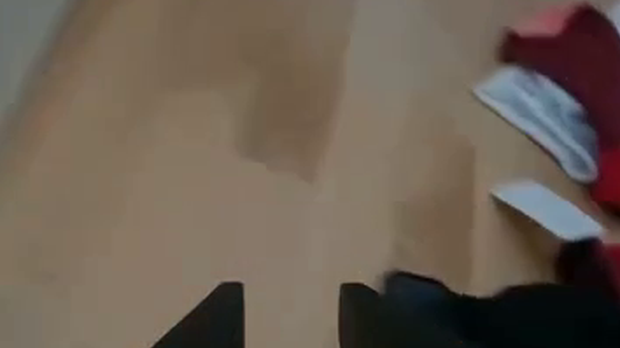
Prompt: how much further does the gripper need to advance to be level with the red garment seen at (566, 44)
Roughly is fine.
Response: 10in.

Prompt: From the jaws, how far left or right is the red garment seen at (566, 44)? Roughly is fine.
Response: Right: 7in.

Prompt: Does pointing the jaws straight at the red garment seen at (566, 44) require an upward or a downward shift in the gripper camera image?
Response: Up.

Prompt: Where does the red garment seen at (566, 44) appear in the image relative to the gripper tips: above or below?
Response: Above.

